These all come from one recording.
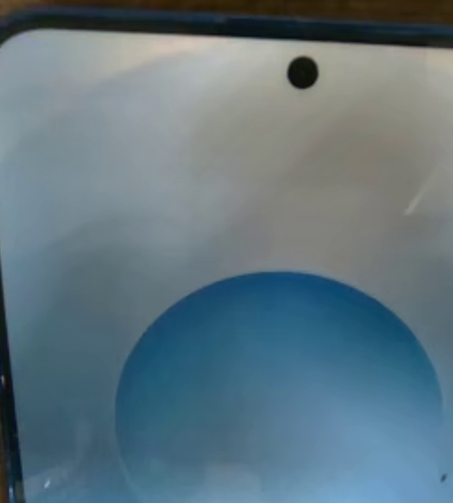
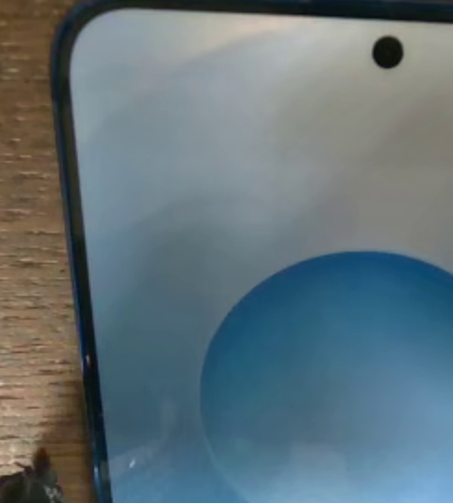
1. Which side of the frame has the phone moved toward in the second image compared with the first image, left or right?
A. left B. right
B
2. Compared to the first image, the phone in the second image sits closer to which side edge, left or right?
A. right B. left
A
